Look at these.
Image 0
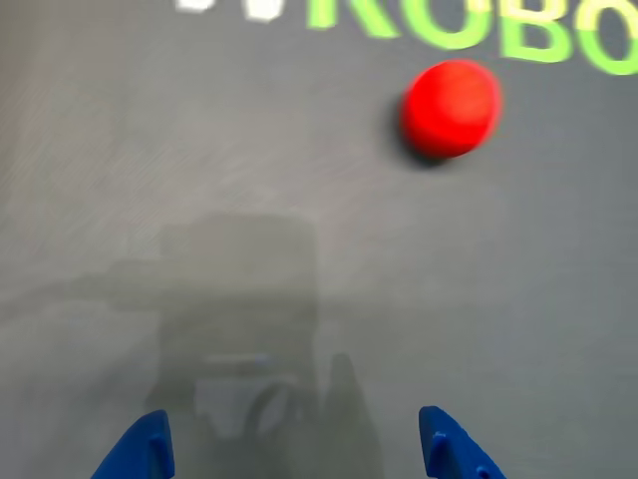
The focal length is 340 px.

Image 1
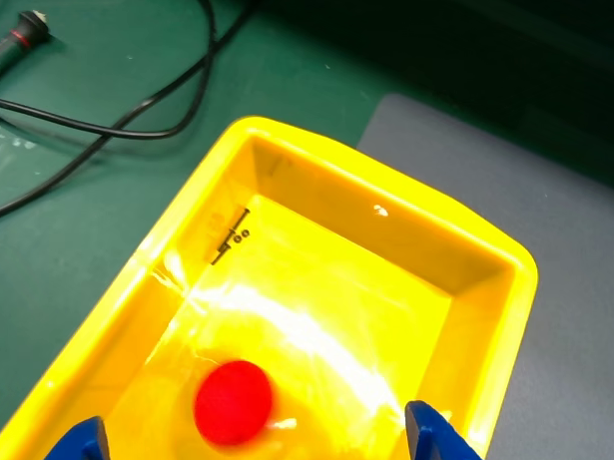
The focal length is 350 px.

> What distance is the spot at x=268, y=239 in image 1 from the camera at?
21.4 cm.
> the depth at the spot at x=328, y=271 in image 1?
Maybe 21.0 cm.
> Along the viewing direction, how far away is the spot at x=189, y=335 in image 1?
The depth is 19.1 cm.
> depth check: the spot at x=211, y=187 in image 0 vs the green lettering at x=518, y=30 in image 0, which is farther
The farther one is the green lettering at x=518, y=30 in image 0.
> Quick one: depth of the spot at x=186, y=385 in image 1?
Somewhere near 18.2 cm.
